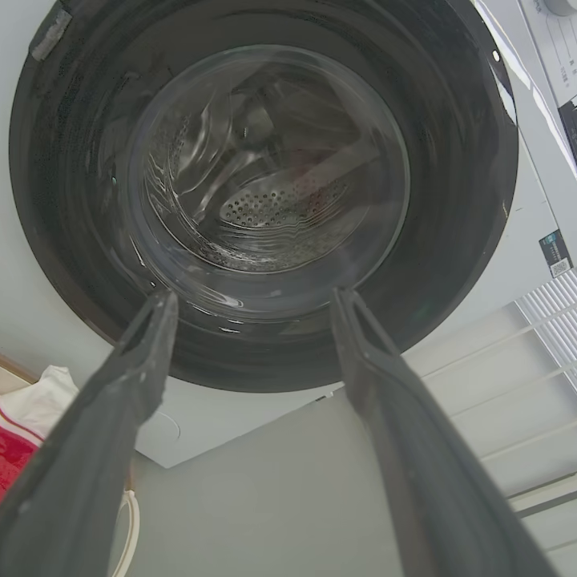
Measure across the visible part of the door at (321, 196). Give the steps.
True size: about 49.4 cm
Edge pixels: (14, 196), (510, 196)
Size in pixels = 510 - 14 = 496 px
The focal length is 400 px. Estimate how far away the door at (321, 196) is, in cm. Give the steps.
Depth = focal length * true size / size in pixels = 400 * 49.4 / 496 = 39.8 cm
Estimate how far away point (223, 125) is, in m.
0.435
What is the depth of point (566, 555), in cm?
153.0
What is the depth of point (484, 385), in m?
1.790
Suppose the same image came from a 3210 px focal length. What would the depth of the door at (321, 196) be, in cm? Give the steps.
Depth = focal length * true size / size in pixels = 3210 * 49.4 / 496 = 319.7 cm
